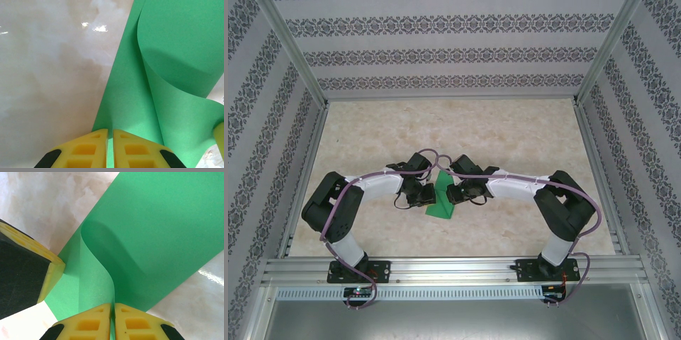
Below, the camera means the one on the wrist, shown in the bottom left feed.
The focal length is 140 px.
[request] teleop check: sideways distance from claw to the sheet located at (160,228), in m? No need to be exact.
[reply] Looks like 0.04 m to the right.
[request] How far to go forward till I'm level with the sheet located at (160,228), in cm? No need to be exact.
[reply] 3 cm.
